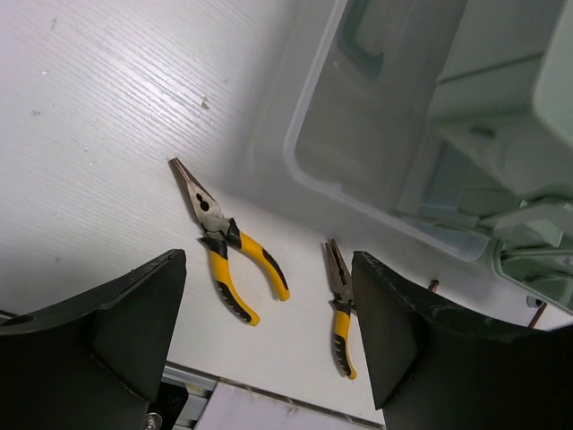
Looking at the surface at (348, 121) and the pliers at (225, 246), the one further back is the surface at (348, 121).
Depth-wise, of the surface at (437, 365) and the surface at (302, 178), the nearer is the surface at (437, 365).
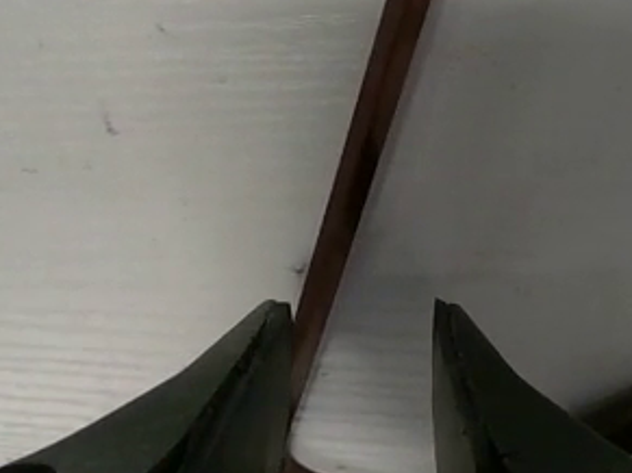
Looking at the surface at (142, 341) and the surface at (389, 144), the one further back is the surface at (142, 341).
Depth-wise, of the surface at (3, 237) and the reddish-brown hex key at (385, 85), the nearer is the reddish-brown hex key at (385, 85).
